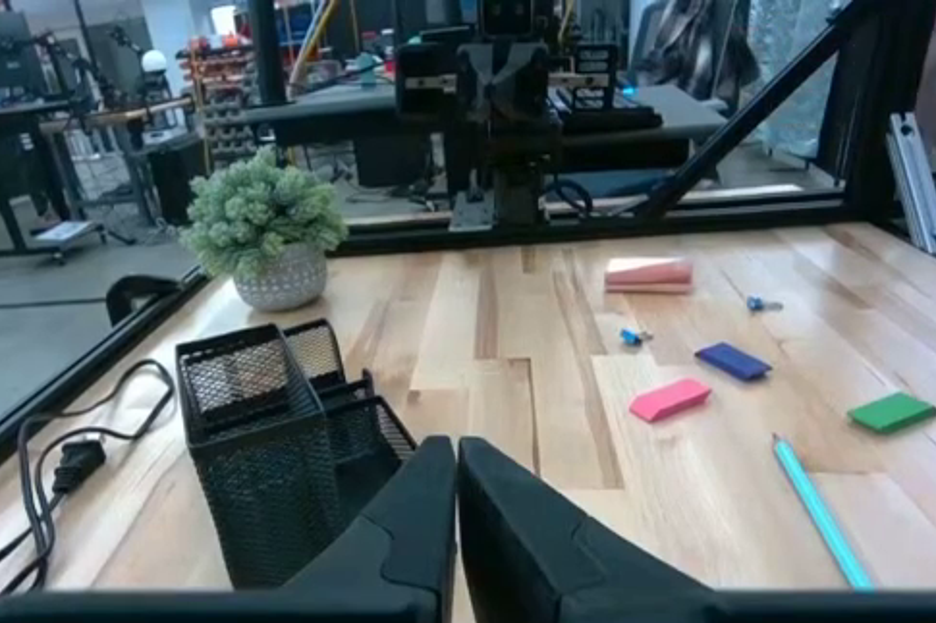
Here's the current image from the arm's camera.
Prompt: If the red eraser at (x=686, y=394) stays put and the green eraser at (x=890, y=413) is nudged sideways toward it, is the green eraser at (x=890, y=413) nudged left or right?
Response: Left.

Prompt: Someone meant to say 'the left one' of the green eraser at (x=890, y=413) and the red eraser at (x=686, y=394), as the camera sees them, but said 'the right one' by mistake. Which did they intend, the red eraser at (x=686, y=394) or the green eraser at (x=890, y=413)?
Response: The red eraser.

